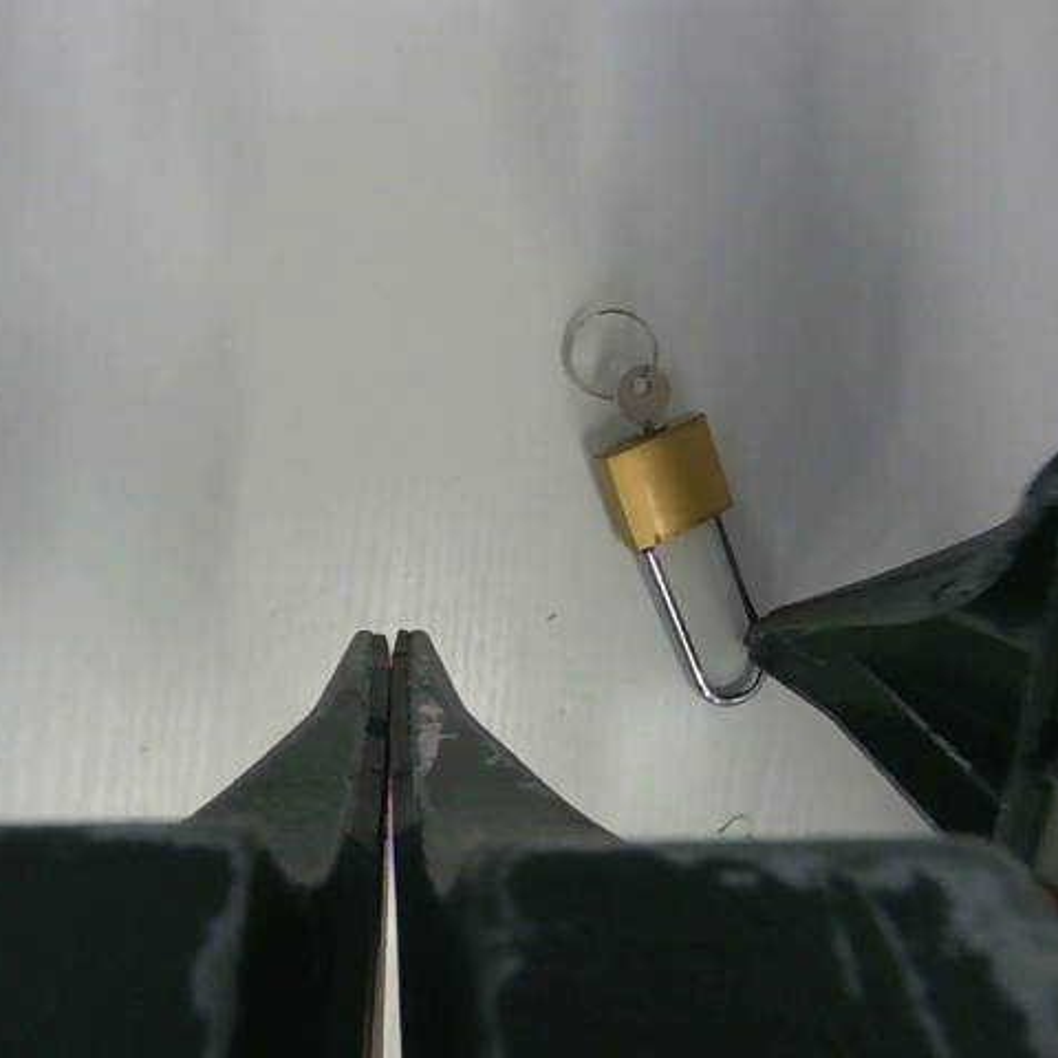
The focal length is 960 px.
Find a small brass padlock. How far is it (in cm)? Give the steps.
Location: (660, 468)
Endpoints: (613, 522), (728, 489)
Span in pixels = sqrt((728 - 613)^2 + (522 - 489)^2) = 120 px
Actual span ≈ 3.1 cm
Distance = focal length * actual span / span in pixels = 960 * 3.1 / 120 = 24.8 cm
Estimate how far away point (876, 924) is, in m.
0.032
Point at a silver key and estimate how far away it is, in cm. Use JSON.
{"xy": [646, 384], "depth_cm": 24.8}
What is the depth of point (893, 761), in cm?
21.8
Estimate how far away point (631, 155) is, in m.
0.242
